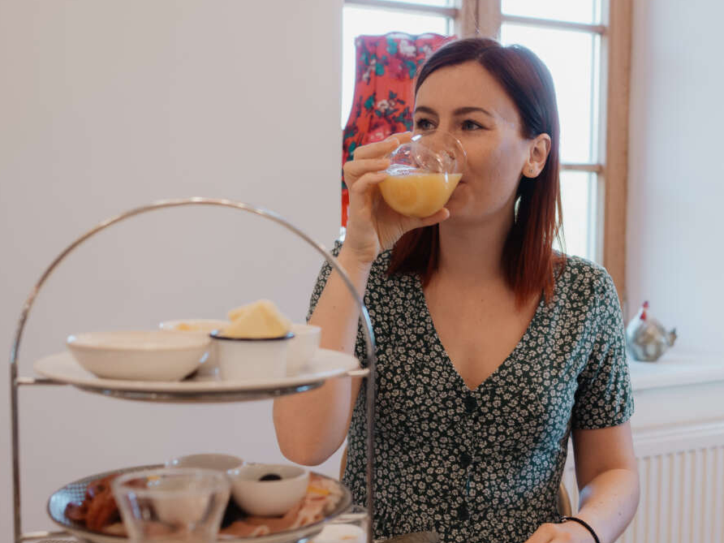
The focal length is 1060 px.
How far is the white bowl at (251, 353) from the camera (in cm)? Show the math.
Edges: (211, 346), (290, 345)
Actual size ≈ 6.6 cm
Apparent size = √((290 - 211)² + (346 - 345)²) = 79 px
Distance from the camera = focal length · actual size / apparent size = 1060 · 6.6 / 79 = 88.6 cm
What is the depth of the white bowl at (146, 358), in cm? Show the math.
Edges: (66, 345), (208, 350)
Actual size ≈ 11.6 cm
Apparent size = √((208 - 66)² + (350 - 345)²) = 142 px
Distance from the camera = focal length · actual size / apparent size = 1060 · 11.6 / 142 = 86.6 cm
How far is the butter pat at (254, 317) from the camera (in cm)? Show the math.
Edges: (219, 330), (290, 330)
Actual size ≈ 6.0 cm
Apparent size = 290 - 219 = 71 px
Distance from the camera = focal length · actual size / apparent size = 1060 · 6.0 / 71 = 89.6 cm
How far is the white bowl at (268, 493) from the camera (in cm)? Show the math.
Edges: (227, 474), (309, 477)
Actual size ≈ 7.4 cm
Apparent size = √((309 - 227)² + (477 - 474)²) = 82 px
Distance from the camera = focal length · actual size / apparent size = 1060 · 7.4 / 82 = 95.7 cm
